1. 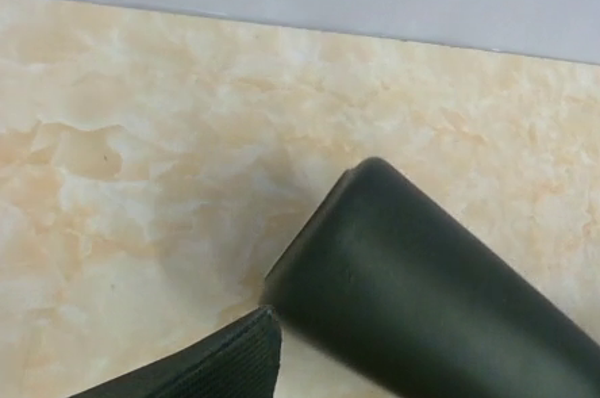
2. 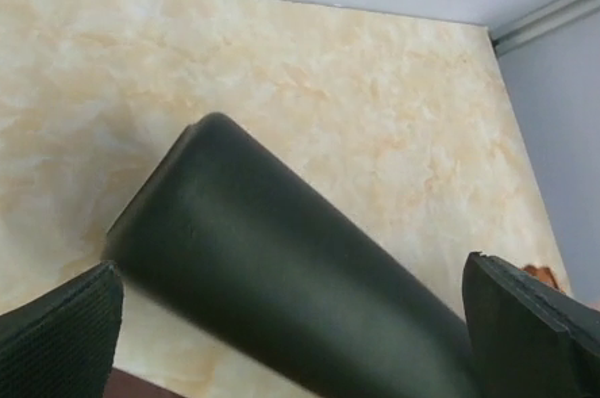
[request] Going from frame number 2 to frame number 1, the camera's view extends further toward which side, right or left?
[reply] Left.
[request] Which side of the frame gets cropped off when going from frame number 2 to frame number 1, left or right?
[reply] Right.
